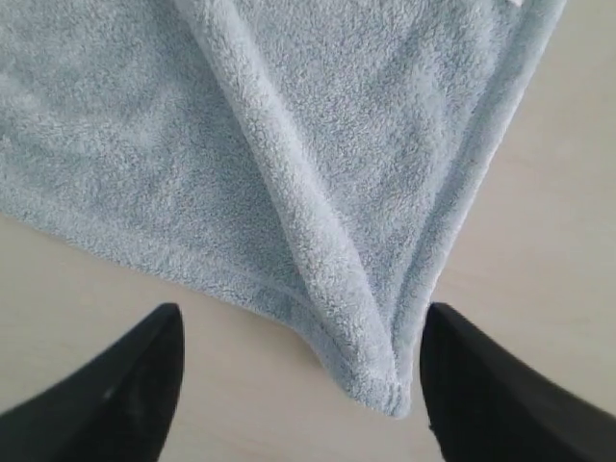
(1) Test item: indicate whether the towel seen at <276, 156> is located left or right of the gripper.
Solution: The towel seen at <276, 156>? left.
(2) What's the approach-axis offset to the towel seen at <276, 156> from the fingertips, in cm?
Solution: Approx. 20.0 cm.
